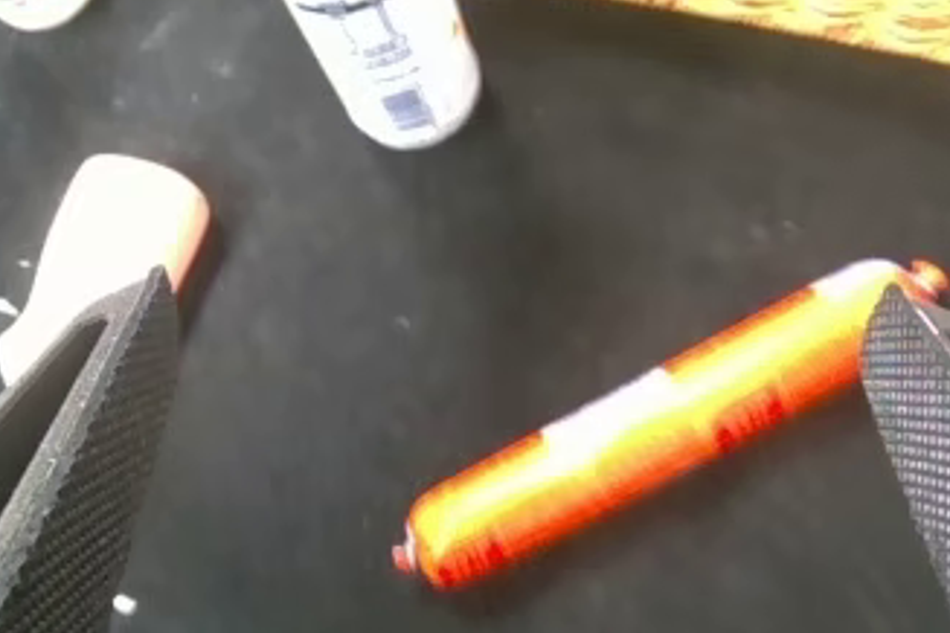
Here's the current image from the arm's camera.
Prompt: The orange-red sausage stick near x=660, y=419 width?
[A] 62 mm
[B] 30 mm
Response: [B] 30 mm

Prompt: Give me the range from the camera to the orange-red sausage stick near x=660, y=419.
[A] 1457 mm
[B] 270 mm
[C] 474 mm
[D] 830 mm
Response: [B] 270 mm

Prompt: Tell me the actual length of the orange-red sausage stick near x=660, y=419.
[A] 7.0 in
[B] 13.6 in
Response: [A] 7.0 in

